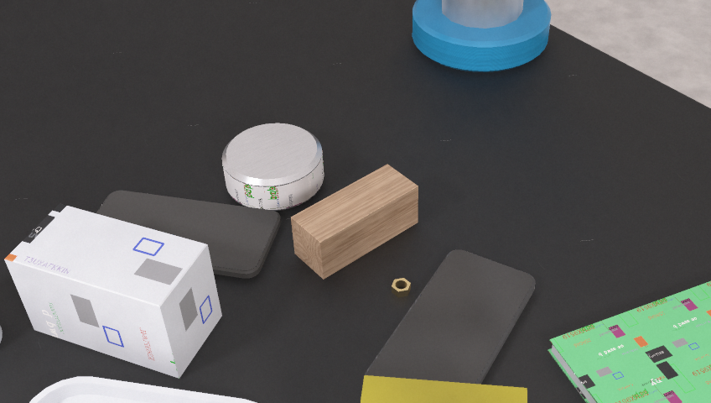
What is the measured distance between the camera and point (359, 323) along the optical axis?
62.9cm

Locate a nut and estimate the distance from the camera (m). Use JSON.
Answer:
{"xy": [399, 284], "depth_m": 0.653}

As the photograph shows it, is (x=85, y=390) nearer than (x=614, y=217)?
Yes

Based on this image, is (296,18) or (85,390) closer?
(85,390)

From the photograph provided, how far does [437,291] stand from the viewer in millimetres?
638

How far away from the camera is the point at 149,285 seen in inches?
22.08

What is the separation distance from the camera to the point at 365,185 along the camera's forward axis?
0.683 meters

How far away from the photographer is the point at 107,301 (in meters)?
0.568

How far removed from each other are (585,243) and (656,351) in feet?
0.395

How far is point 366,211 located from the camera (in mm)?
661

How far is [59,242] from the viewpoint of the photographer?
0.595m

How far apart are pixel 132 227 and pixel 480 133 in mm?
341

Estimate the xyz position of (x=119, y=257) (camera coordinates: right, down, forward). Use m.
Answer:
(-0.159, 0.038, 0.582)

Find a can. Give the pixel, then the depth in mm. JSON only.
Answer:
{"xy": [273, 166], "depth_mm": 713}

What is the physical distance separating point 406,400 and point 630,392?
16.9 cm

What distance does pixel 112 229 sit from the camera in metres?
0.603

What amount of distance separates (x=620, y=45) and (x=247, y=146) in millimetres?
1614

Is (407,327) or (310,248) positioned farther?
(310,248)

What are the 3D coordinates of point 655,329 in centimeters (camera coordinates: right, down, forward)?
(20.8, 8.9, 60.0)
